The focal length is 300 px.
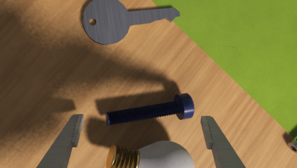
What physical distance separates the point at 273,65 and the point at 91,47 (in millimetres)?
125

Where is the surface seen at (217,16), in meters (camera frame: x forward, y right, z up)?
(0.193, 0.044, 0.044)

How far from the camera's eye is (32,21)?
158 millimetres

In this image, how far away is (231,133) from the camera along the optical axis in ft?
0.647

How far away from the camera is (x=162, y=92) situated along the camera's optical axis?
182 millimetres

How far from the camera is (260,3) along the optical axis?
0.665ft

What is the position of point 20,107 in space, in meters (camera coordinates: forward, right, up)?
(0.157, -0.069, -0.012)

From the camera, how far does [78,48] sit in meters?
0.166

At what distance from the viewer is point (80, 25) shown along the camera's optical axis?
0.166 metres

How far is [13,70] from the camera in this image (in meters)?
0.156

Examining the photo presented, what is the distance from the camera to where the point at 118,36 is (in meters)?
0.170
